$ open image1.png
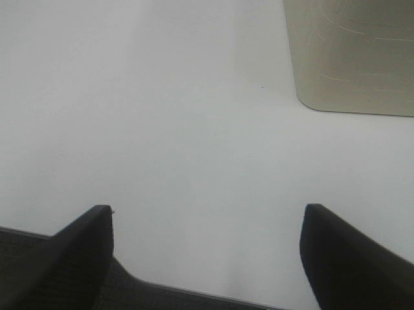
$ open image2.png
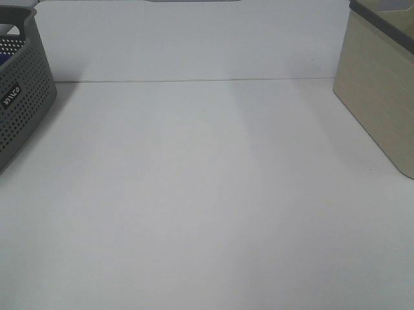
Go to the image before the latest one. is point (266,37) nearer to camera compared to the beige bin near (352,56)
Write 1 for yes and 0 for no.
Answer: 0
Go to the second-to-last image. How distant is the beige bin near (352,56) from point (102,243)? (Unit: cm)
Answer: 30.9 cm
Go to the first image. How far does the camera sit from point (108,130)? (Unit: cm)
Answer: 38.8 cm
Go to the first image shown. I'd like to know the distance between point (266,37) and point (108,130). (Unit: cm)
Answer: 26.6 cm
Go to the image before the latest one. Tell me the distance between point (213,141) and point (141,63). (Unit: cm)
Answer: 16.1 cm
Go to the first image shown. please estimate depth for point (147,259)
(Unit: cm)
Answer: 31.0 cm
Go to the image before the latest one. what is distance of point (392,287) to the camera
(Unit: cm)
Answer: 6.9 cm
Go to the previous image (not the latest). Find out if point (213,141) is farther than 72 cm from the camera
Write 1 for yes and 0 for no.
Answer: 0
